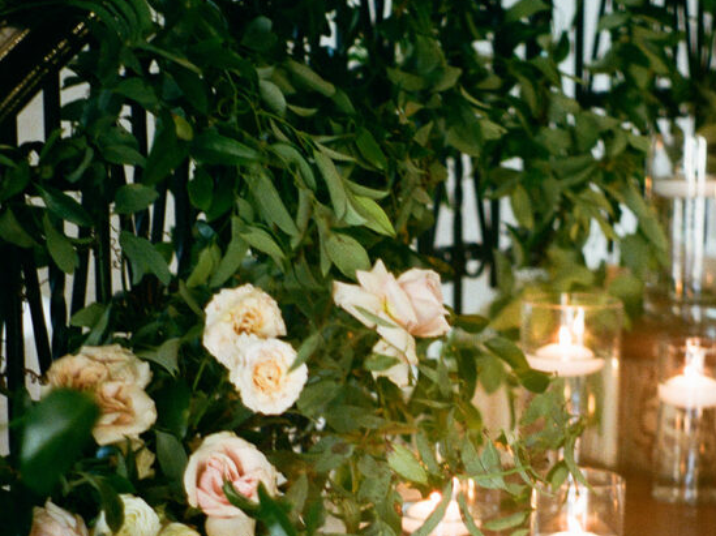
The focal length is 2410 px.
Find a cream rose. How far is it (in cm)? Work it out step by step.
Position in the image: (395, 312)
Endpoints: (371, 270), (415, 376)
Span in pixels = √((415 - 371)² + (376 - 270)²) = 115 px
Physical span ≈ 8.6 cm
Depth = focal length · physical span / span in pixels = 2410 · 8.6 / 115 = 180.2 cm
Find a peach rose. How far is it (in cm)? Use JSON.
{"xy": [234, 472], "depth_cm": 172.4}
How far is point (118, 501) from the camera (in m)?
1.64
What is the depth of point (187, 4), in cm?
183.0
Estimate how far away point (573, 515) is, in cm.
226.3
